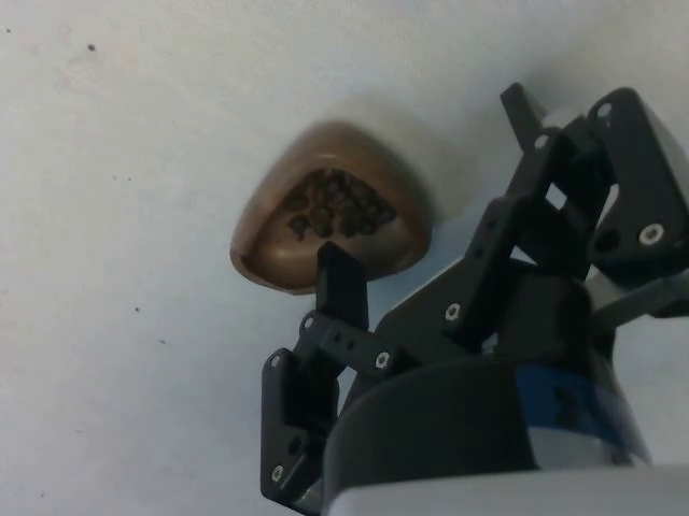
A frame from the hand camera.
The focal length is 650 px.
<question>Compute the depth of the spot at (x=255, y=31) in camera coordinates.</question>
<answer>The spot at (x=255, y=31) appears at a camera distance of 248 millimetres.</answer>
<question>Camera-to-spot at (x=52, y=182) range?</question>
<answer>The estimated depth of the spot at (x=52, y=182) from the camera is 305 millimetres.</answer>
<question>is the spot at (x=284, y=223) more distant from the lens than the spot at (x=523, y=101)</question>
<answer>yes</answer>
